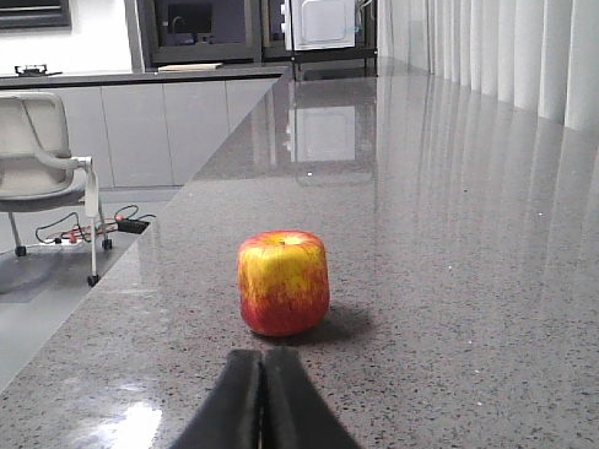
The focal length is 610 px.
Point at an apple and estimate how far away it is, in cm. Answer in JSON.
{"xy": [282, 266], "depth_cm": 39.5}
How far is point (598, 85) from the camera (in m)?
1.069
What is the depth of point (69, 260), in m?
3.081
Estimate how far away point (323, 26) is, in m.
2.582
